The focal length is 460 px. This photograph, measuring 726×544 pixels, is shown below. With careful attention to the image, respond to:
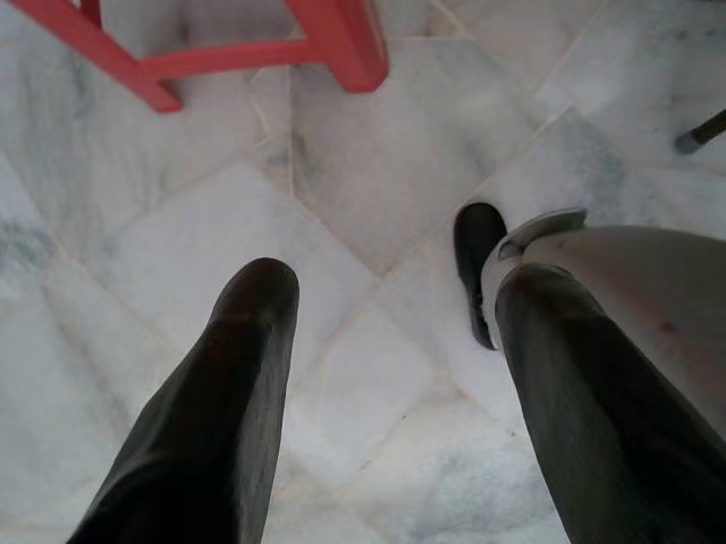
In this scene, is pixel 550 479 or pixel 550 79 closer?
pixel 550 479

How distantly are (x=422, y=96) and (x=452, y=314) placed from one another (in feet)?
0.970

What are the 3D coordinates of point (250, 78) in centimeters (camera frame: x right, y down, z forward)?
(-16.1, -26.6, 63.2)

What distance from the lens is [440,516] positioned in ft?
2.201

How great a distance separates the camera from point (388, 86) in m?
0.616

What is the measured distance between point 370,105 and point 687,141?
40.5 cm

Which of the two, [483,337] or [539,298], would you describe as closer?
[539,298]

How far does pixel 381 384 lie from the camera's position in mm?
658

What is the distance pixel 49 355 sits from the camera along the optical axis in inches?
28.48

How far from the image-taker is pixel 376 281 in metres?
0.644

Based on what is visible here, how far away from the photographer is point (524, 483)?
651mm

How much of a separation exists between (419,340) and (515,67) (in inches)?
15.13

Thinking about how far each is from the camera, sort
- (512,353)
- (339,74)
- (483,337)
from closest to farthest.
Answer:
(512,353)
(339,74)
(483,337)

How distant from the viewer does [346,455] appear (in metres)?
0.677

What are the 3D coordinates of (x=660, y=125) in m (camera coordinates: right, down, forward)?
(0.376, -0.189, 0.588)

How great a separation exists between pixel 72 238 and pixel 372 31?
0.530 meters

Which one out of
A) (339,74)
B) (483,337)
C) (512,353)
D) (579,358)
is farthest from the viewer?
(483,337)

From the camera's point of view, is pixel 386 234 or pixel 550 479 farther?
pixel 386 234

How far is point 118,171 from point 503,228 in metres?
0.551

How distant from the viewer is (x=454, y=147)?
616mm

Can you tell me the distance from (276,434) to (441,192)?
565mm

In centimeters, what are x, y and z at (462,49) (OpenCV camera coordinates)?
(12.4, -29.2, 60.2)

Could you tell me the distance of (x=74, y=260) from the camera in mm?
694
